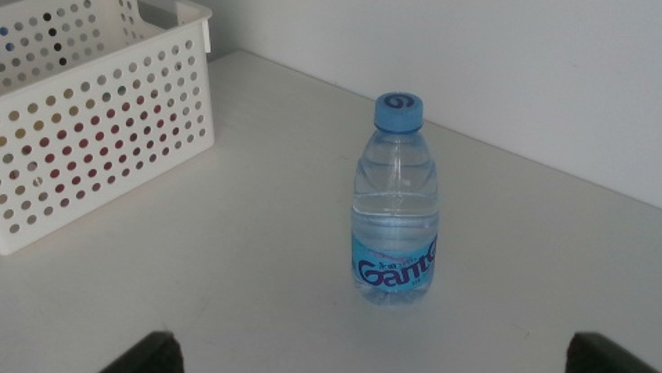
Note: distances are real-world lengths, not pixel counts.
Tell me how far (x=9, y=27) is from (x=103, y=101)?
0.575 feet

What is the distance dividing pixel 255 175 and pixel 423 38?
229mm

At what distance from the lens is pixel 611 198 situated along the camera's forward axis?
0.59m

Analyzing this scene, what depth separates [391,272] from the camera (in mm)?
462

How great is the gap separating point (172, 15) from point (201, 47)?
2.83 inches

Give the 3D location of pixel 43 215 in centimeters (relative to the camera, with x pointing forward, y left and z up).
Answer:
(54.5, 24.9, -2.5)

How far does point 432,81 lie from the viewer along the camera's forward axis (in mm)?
689

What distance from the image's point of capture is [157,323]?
47.3 centimetres

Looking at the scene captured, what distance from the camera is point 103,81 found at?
1.751 ft

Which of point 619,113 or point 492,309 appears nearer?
point 492,309

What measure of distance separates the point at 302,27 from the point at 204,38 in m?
0.20

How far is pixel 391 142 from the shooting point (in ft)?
1.36

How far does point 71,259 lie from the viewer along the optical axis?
1.752 feet

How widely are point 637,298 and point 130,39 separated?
0.56 meters

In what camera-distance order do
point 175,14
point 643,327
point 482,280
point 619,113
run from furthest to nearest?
point 175,14 → point 619,113 → point 482,280 → point 643,327

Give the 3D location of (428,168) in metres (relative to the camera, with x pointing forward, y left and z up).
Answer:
(0.432, -0.067, 0.012)

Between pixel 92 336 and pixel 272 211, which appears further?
pixel 272 211

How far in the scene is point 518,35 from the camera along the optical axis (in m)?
0.60

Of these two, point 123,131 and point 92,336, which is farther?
point 123,131

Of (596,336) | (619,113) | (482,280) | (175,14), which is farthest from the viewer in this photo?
(175,14)

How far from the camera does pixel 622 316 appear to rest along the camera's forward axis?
0.47 metres

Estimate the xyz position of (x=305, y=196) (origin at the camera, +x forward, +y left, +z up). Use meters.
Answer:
(0.608, 0.025, -0.009)

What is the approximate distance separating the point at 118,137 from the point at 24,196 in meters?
0.10
